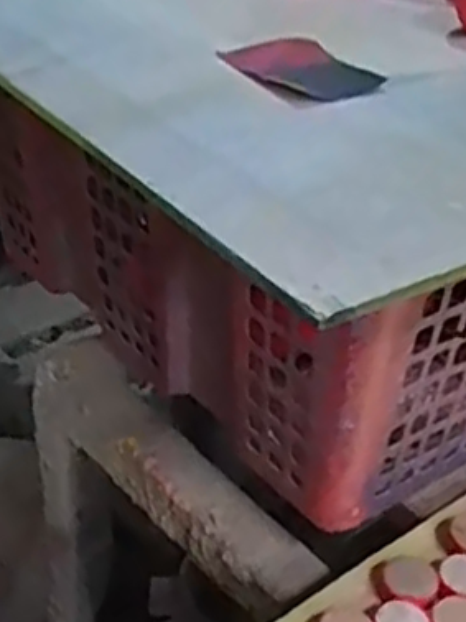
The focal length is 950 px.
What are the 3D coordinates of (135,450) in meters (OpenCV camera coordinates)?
(-0.050, 0.071, 0.478)

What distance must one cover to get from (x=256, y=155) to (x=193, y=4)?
16.4cm

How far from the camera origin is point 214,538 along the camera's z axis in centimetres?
43.7

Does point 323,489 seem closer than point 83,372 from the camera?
Yes

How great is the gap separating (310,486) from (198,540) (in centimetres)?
7.5

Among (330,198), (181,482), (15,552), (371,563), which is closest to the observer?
(330,198)

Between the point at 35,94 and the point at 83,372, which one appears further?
the point at 83,372

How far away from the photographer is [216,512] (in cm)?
44.9

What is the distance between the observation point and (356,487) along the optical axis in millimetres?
393

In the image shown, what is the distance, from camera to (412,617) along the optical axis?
364mm

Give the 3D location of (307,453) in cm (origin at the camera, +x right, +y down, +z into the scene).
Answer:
(3.1, 5.9, 39.2)

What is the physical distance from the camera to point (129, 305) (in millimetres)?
478

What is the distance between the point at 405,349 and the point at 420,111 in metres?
0.085

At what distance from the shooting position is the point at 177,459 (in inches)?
18.72

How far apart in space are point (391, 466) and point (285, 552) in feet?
0.232

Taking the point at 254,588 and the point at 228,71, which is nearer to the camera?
the point at 228,71

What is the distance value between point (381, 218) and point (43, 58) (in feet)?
0.567

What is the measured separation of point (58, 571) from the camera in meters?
0.606

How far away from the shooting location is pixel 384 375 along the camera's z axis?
0.357m

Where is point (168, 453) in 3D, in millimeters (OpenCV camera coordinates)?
(-33, 72, 476)

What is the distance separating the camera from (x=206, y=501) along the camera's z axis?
45.6 centimetres

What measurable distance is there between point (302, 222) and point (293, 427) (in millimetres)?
139

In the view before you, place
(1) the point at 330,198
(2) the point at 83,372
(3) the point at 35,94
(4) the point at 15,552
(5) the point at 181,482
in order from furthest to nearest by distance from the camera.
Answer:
(4) the point at 15,552 > (2) the point at 83,372 > (5) the point at 181,482 > (3) the point at 35,94 > (1) the point at 330,198
